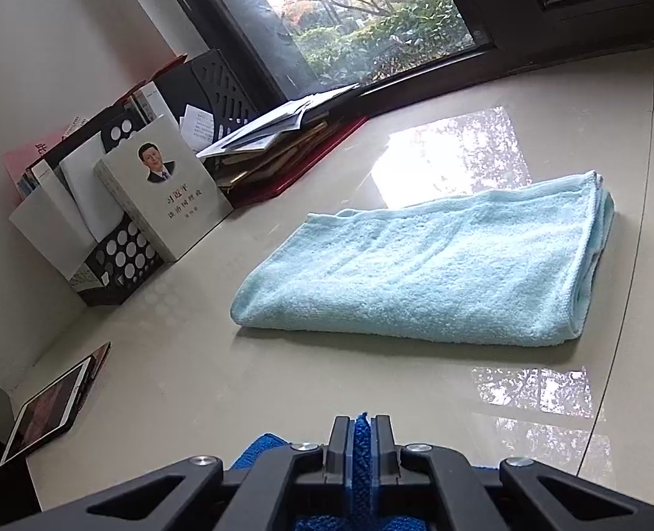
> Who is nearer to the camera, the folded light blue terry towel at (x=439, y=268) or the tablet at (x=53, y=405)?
the folded light blue terry towel
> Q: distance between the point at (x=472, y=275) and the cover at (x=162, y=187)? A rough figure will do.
688 mm
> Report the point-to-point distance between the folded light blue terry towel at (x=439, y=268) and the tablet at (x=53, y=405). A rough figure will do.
558 mm
